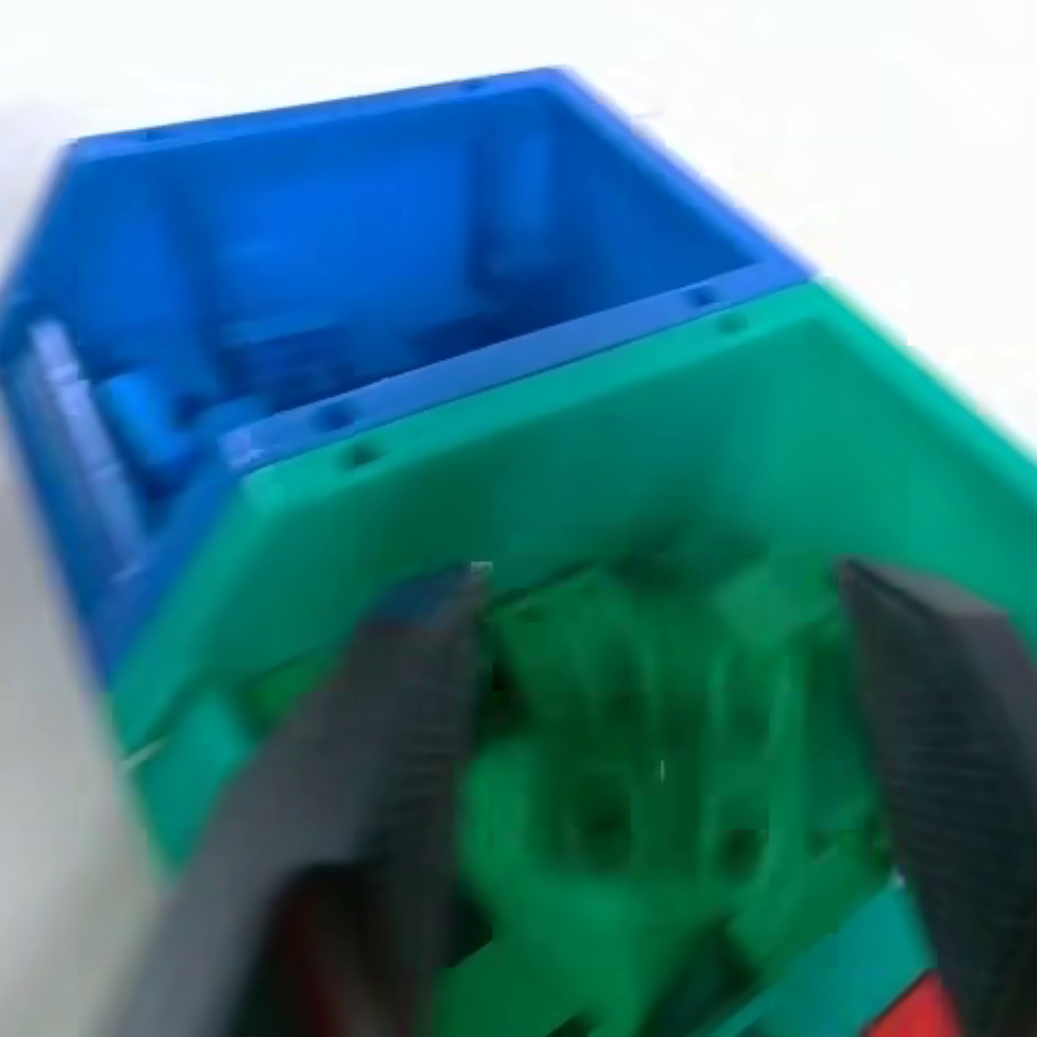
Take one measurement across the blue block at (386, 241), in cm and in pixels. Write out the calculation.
True span ≈ 17.9 cm
Edges: (17, 450), (613, 113)
Span in the image = √((613 - 17)² + (450 - 113)²) = 685 px
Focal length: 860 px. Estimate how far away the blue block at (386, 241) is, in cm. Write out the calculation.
Distance from the camera = focal length × true span / span in the image = 860 × 17.9 / 685 = 22.5 cm
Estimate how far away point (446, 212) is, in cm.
25.7
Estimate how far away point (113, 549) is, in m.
0.164
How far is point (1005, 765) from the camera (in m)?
0.062
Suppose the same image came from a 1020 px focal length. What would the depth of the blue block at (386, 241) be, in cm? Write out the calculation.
Distance from the camera = focal length × true span / span in the image = 1020 × 17.9 / 685 = 26.7 cm
